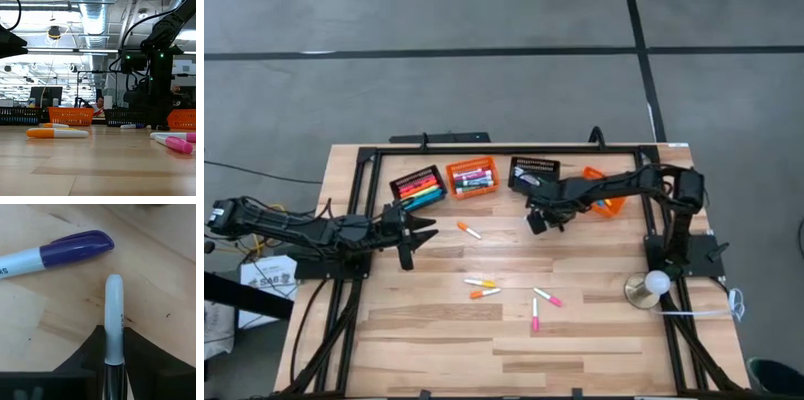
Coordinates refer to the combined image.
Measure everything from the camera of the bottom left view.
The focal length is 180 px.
1. Estimate depth: the white-barrelled marker at (113, 313). A rough figure will do.
The depth is 9 cm.
2. Estimate depth: the surface at (106, 294). A rough figure will do.
The depth is 9 cm.
3. Estimate depth: the purple-capped marker at (30, 256). A rough figure will do.
The depth is 9 cm.
4. Estimate depth: the surface at (74, 334). A rough figure will do.
The depth is 10 cm.
5. Estimate depth: the surface at (3, 242). A rough figure will do.
The depth is 9 cm.
6. Estimate depth: the surface at (97, 264). A rough figure will do.
The depth is 9 cm.
7. How much larger is the depth of the surface at (71, 264) than that of the surface at (9, 375)? A rough figure will do.
Roughly 6 cm farther from the camera.
8. Work out how far the surface at (140, 241) is from the camera's viewpoint. A rough figure will do.
It's roughly 9 cm from the lens.
